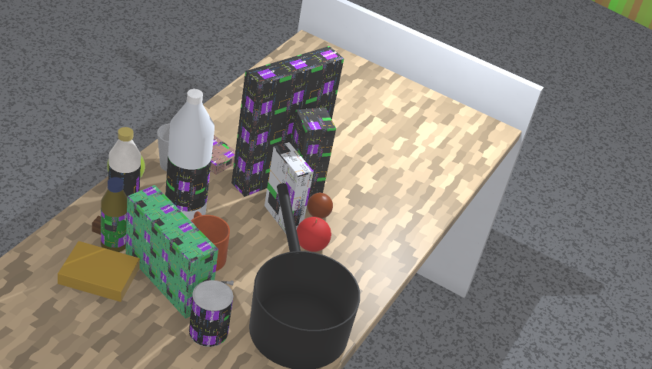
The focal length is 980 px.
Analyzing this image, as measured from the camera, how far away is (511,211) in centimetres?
324.6

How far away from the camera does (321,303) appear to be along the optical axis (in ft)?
6.377

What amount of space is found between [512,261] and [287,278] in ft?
4.317

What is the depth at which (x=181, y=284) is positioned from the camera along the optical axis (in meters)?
1.826

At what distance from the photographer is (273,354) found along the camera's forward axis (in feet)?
5.929

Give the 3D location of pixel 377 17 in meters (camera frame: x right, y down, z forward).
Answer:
(0.134, -0.438, 2.555)

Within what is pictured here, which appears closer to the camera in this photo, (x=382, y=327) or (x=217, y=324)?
(x=217, y=324)

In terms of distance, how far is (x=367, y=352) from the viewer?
269.3 centimetres

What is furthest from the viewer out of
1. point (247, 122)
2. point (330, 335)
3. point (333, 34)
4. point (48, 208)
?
point (48, 208)

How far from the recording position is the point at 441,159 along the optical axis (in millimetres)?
2361

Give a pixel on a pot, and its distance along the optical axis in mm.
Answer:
[302,304], 1934 mm

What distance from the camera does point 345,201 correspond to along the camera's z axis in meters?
2.190

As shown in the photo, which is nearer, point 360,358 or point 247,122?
point 247,122

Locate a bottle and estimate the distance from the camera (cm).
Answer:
(114,216), 189.8 cm

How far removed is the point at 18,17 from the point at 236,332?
2225mm

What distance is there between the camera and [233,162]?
2.217 metres

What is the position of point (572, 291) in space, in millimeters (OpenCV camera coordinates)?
(757, 330, 3001)

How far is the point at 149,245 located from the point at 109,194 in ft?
0.412

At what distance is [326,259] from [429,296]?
1.064 m
